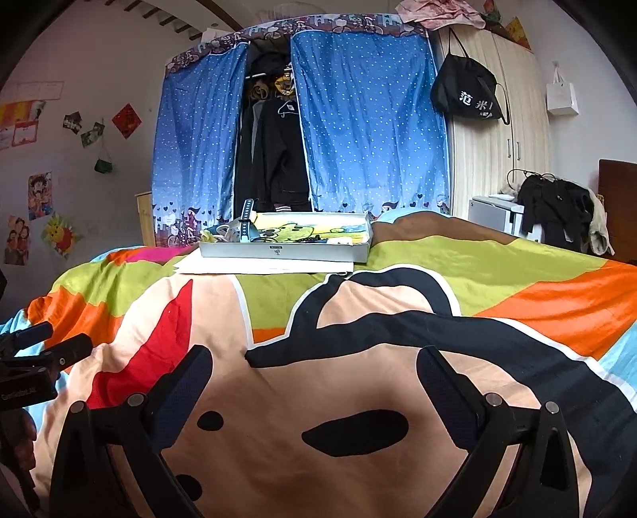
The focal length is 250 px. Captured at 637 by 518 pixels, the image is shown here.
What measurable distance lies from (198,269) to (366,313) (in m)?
0.323

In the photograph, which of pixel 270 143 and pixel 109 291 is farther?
pixel 270 143

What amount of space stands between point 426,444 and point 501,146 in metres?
1.325

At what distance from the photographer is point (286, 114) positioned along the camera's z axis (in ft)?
3.488

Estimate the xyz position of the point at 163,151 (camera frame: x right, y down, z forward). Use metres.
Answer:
(-0.919, -0.764, 1.131)

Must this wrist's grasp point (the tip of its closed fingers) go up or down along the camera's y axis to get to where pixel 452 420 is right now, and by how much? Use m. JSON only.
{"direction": "down", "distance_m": 0.017}

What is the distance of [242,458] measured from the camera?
16.9 centimetres

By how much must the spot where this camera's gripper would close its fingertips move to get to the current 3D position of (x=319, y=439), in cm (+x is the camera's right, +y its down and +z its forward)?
(0.4, 12.1, 7.2)

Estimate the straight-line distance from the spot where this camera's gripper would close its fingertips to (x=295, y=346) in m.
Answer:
0.199

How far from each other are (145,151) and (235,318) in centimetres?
282.8

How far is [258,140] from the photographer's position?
3.446ft

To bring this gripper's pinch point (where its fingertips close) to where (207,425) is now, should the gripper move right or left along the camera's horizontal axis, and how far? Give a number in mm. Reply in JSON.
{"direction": "left", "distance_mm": 106}

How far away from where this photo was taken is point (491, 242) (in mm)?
445

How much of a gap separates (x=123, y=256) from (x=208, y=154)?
2.355ft

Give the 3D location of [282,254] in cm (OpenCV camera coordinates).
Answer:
(-5.8, -4.3, 44.4)

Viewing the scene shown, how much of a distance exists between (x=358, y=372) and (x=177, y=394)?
0.766ft

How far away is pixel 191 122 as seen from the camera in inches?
40.79

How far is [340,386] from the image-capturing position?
26.3 cm

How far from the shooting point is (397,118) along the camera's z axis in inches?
34.92

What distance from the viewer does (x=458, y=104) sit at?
0.707 m

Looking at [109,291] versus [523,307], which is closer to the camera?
[523,307]

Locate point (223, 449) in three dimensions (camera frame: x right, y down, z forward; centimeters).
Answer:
(-8.3, 15.7, 17.1)

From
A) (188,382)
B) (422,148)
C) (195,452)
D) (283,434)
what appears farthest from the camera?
(422,148)

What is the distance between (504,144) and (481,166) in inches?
8.00

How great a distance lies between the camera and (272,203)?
4.007 ft

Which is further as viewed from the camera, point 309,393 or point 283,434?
point 309,393

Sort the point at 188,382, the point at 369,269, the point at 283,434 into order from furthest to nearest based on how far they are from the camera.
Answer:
the point at 369,269
the point at 283,434
the point at 188,382
